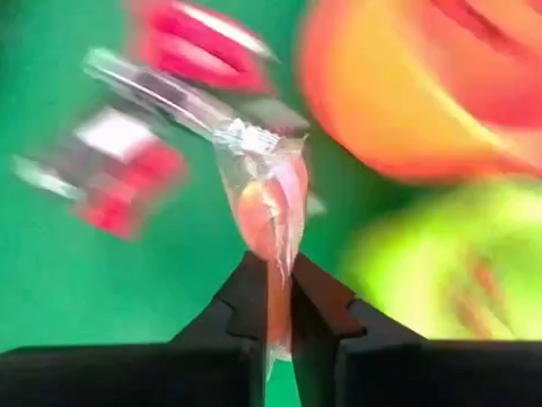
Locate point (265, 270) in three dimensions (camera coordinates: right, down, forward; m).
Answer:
(-0.001, 0.017, 0.091)

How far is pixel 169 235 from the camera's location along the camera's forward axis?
10.17 inches

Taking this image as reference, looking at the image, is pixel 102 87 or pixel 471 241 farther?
pixel 102 87

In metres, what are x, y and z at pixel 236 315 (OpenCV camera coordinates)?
(-0.006, 0.020, 0.067)

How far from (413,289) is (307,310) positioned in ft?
0.46

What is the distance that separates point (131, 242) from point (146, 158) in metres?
0.06

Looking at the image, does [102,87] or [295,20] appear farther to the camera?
[295,20]

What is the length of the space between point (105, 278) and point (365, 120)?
19.8 centimetres

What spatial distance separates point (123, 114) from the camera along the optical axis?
0.25 m

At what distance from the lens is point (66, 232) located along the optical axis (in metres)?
0.24

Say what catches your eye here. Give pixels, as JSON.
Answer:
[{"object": "single pale sweet", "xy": [270, 209]}]

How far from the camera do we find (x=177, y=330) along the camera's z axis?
0.835ft

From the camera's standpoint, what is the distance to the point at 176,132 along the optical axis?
10.39 inches

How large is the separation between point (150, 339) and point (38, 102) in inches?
7.08

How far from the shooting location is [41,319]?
0.23 metres

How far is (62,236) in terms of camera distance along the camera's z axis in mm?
236

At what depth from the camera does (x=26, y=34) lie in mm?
238

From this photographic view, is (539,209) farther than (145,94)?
No
